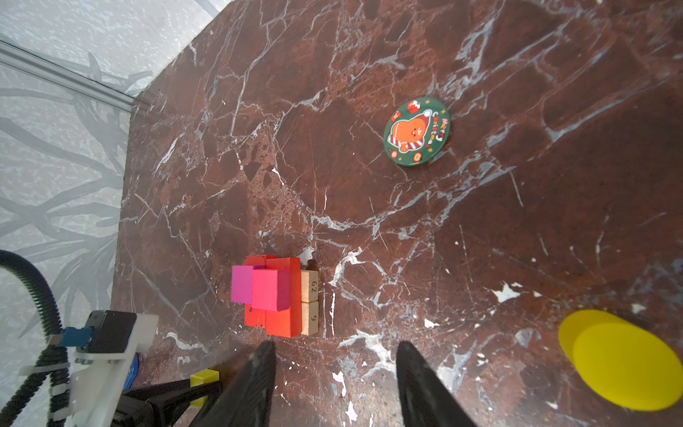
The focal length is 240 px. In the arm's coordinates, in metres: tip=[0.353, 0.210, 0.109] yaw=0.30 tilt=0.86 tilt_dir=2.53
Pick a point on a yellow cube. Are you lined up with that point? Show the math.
Yellow cube: pixel (207, 375)
Going straight down, the gripper lands at: (409, 310)
Error right in the image ≈ -0.236 m
Error up in the image ≈ -0.089 m
Image right, in the arm's axes = (cos(yaw), sin(yaw)) = (cos(0.30), sin(0.30)) = (0.955, 0.296)
Image up, in the arm's axes = (-sin(yaw), cos(yaw)) = (-0.296, 0.955)
Move = error right × image right + error up × image up = -0.236 × (0.955, 0.296) + (-0.089) × (-0.296, 0.955) = (-0.199, -0.155) m
New position = tip + move = (0.353, 0.210) + (-0.199, -0.155) = (0.154, 0.055) m
Length of the move = √((-0.199)² + (-0.155)²) = 0.252 m
Lined up (within 0.02 m)? 0.252 ≥ 0.02, so no
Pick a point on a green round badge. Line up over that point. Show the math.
Green round badge: pixel (418, 126)
Going straight down, the gripper lands at: (409, 310)
Error right in the image ≈ 0.018 m
Error up in the image ≈ 0.124 m
Image right, in the arm's axes = (cos(yaw), sin(yaw)) = (cos(0.30), sin(0.30)) = (0.955, 0.296)
Image up, in the arm's axes = (-sin(yaw), cos(yaw)) = (-0.296, 0.955)
Move = error right × image right + error up × image up = 0.018 × (0.955, 0.296) + 0.124 × (-0.296, 0.955) = (-0.020, 0.124) m
New position = tip + move = (0.353, 0.210) + (-0.020, 0.124) = (0.333, 0.334) m
Length of the move = √((-0.020)² + 0.124²) = 0.126 m
Lined up before the move (within 0.02 m)? 0.126 ≥ 0.02, so no
